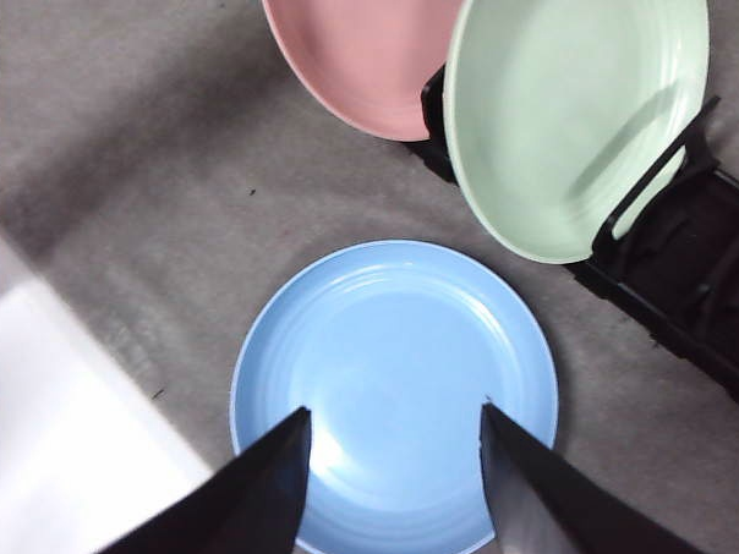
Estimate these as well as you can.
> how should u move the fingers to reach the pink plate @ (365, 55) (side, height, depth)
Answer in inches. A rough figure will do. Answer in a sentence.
In the tool frame, the pink plate @ (365, 55) is offset from the fingertips by 1 in to the left, 3 in up and 12 in forward.
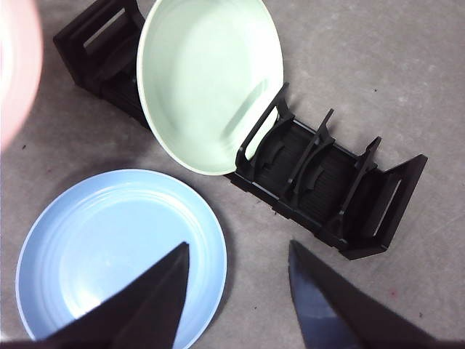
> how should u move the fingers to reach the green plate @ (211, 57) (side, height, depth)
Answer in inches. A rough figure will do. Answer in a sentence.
In the tool frame, the green plate @ (211, 57) is offset from the fingertips by 1 in to the left, 2 in up and 10 in forward.
